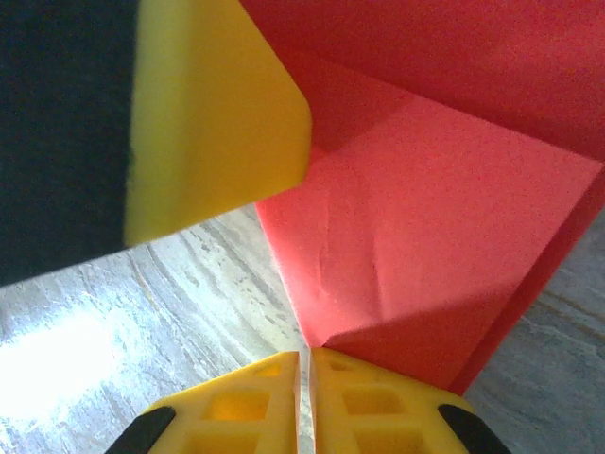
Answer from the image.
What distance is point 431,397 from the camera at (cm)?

6.6 centimeters

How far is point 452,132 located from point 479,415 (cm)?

5.8 centimeters

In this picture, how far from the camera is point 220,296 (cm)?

10.7 centimeters

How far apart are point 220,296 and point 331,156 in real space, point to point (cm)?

5.5 centimeters

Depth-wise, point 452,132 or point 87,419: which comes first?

Point 452,132

